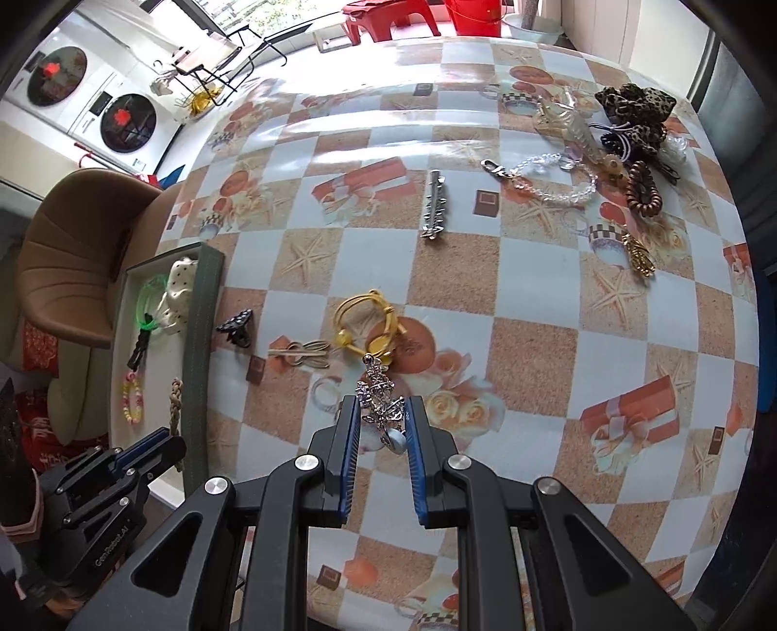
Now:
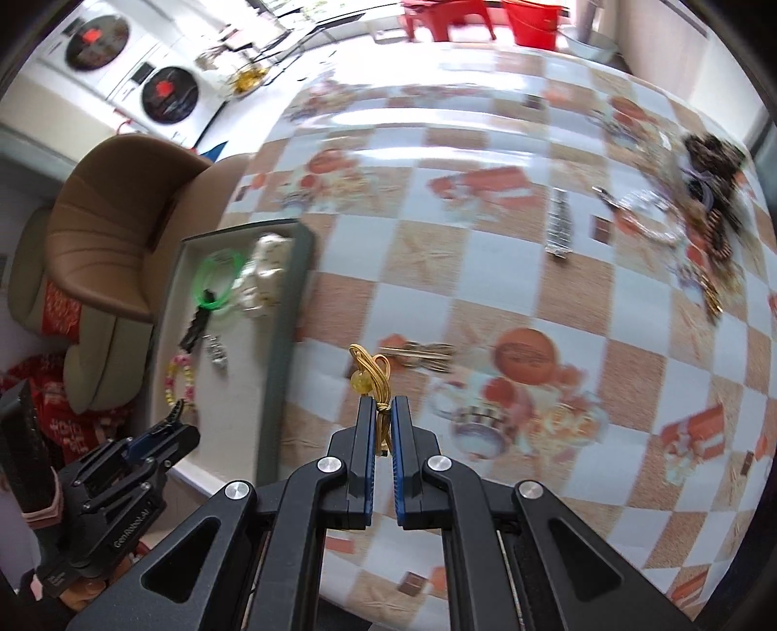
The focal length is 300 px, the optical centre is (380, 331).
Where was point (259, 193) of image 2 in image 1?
[185, 221]
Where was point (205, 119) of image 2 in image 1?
[163, 143]
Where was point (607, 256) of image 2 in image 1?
[493, 229]
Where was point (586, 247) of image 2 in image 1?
[465, 224]
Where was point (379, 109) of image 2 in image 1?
[280, 126]
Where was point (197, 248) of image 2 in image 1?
[138, 276]
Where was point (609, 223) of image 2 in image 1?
[496, 195]
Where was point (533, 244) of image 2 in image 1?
[407, 231]
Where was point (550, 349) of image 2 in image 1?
[426, 335]
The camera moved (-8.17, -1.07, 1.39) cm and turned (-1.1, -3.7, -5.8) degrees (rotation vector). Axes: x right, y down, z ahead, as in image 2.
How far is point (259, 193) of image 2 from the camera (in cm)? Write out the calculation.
Match in image 1: (185, 221)
Lens distortion: too large to triangulate
Depth by eye ≈ 34.1 cm
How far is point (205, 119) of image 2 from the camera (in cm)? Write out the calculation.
Match in image 1: (163, 143)
Lens distortion: too large to triangulate
Depth by eye ≈ 153.8 cm
